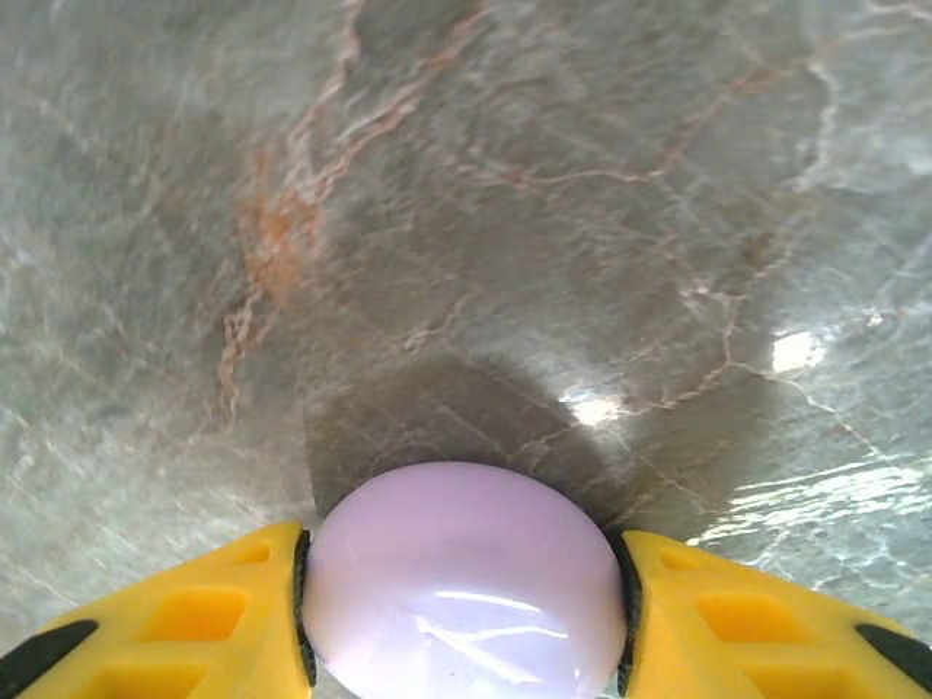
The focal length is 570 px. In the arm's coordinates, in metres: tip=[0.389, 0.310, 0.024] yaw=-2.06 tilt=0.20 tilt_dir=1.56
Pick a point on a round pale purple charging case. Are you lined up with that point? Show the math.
Round pale purple charging case: pixel (460, 581)
Spot straight below the gripper: (474, 558)
Error right in the picture ≈ -0.001 m
Error up in the picture ≈ 0.010 m, ignoring height (the point only appears below the landing spot because of the viewpoint)
Picture right, in the arm's axes = (cos(yaw), sin(yaw)) = (cos(-2.06), sin(-2.06)) = (-0.470, -0.883)
Picture up, in the arm's axes = (-sin(yaw), cos(yaw)) = (0.883, -0.470)
Move = error right * picture right + error up * picture up = -0.001 * (-0.470, -0.883) + 0.010 * (0.883, -0.470) = (0.009, -0.004) m
Target = tip + move = (0.389, 0.310) + (0.009, -0.004) = (0.398, 0.306) m
Length of the move = sqrt(0.009^2 + (-0.004)^2) = 0.010 m
Lined up (within 0.02 m)? 0.010 < 0.02, so yes
